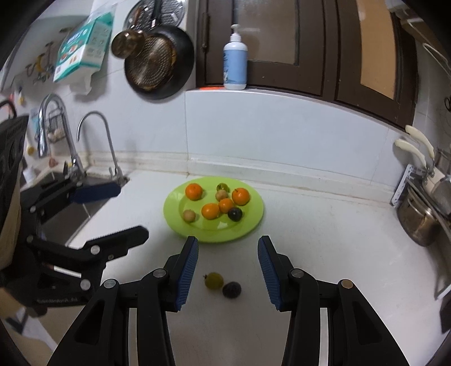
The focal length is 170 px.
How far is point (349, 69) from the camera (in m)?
0.302
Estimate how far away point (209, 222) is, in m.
0.350
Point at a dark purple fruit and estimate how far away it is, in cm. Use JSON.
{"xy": [231, 290], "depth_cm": 21.8}
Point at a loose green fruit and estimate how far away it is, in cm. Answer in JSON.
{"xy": [214, 280], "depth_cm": 22.9}
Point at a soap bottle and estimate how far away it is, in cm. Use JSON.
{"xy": [236, 62], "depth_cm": 32.9}
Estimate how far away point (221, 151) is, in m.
0.474
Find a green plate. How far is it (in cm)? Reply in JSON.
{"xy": [254, 219], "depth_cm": 34.2}
